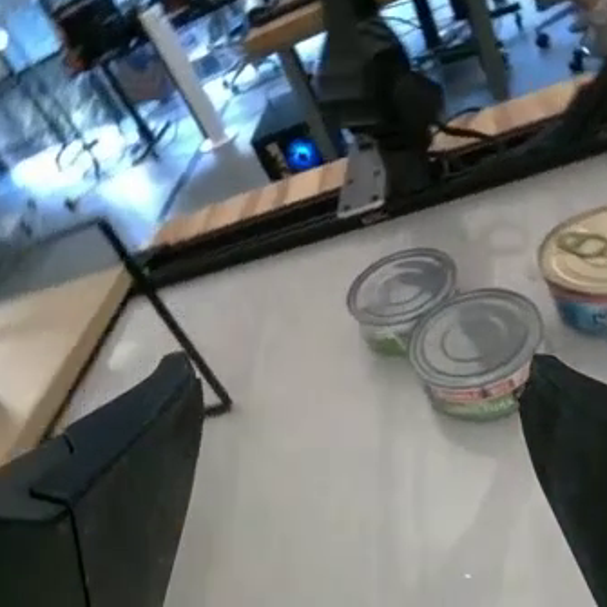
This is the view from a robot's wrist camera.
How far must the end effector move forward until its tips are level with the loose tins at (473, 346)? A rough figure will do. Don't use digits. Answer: twenty-three centimetres
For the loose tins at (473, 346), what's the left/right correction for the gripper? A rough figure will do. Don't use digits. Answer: nine centimetres right
